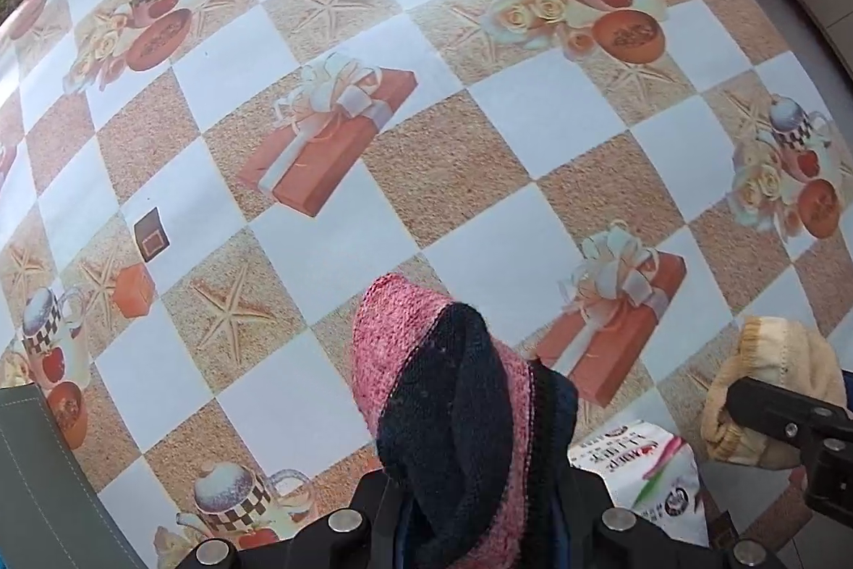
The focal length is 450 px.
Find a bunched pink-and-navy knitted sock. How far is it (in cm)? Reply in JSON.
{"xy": [462, 410], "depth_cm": 8.0}
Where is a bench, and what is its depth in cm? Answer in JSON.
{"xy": [477, 208], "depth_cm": 21.3}
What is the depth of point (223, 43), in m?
0.19
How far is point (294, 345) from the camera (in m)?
0.20
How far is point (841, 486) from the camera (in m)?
0.08
